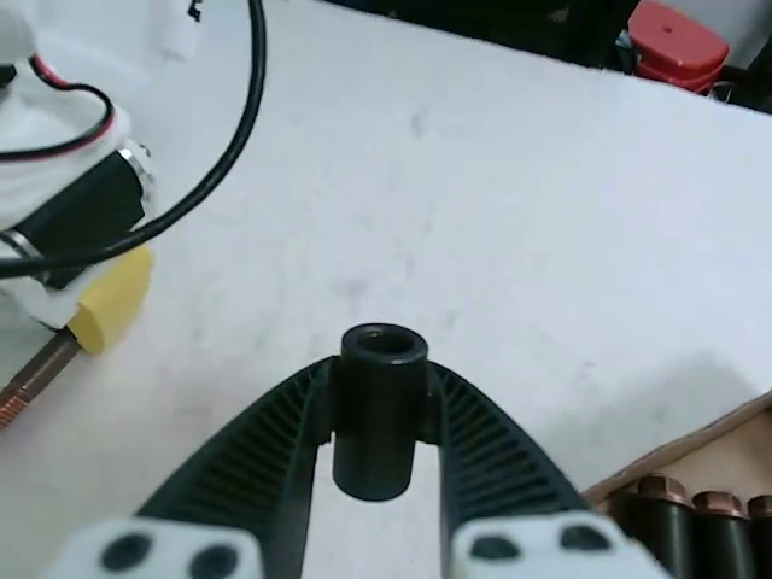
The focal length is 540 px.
- measured depth of the upright black sleeve: 0.120 meters.
- the upright black sleeve width: 0.021 meters.
- the upright black sleeve length: 0.042 meters.
